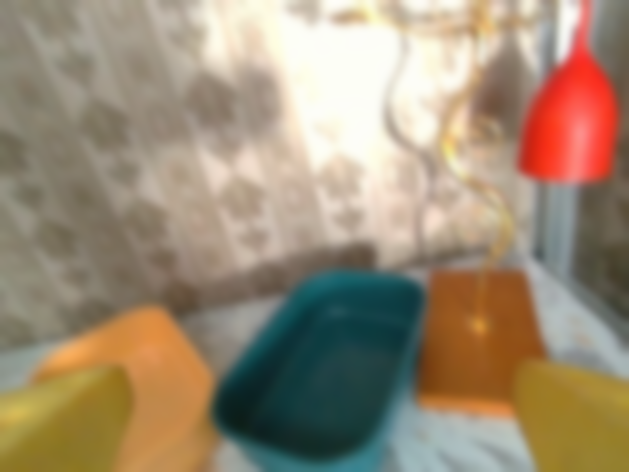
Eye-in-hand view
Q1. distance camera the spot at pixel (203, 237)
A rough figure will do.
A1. Roughly 56 cm from the viewpoint.

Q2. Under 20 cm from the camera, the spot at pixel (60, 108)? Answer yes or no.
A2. No.

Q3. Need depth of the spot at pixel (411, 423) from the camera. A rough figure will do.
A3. It's roughly 36 cm from the lens.

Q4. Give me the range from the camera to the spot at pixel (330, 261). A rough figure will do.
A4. Estimated at 59 cm.

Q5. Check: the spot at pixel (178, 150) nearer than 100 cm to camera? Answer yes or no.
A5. Yes.

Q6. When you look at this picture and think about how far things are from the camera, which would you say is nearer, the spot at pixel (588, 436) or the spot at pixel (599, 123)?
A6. The spot at pixel (588, 436) is the nearer one.

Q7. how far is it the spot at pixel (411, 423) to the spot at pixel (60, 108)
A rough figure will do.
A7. Just about 54 cm.

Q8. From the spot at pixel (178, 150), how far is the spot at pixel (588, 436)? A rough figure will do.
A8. About 51 cm apart.

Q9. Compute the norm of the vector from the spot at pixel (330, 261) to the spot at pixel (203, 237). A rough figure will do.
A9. roughly 19 cm

